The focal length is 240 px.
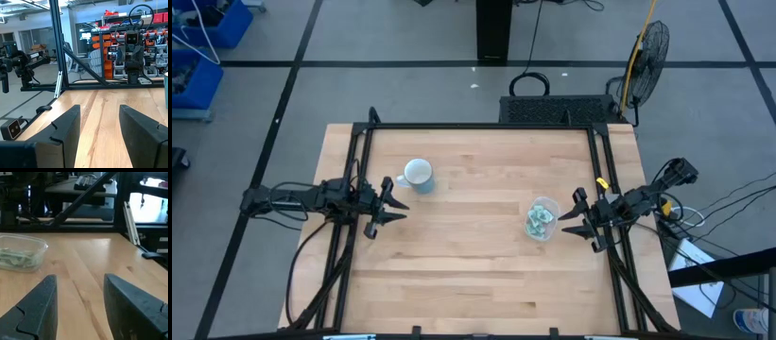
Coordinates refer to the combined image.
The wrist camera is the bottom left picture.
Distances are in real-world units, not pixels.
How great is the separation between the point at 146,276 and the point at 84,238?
252 mm

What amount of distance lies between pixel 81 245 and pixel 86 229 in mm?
123

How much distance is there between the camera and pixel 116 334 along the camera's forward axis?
0.10m

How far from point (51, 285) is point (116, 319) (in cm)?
2.7

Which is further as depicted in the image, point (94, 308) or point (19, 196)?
point (19, 196)

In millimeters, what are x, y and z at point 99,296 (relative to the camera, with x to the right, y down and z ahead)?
(27, 72, 449)

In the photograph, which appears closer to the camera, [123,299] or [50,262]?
[123,299]

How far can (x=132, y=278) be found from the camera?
0.53 m

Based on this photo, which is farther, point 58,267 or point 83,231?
point 83,231

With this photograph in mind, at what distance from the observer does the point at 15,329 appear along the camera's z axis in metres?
0.06

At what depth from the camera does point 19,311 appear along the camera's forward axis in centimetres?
7.0

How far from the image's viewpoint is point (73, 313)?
39.3cm

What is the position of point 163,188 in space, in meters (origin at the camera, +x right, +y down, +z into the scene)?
(0.251, -0.219, 0.793)

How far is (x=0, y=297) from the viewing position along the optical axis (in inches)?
16.08

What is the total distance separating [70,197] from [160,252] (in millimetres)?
581

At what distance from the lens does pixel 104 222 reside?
0.85 meters

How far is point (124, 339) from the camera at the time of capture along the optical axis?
0.287 ft

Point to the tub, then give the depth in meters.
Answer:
(13, 252), 0.493 meters
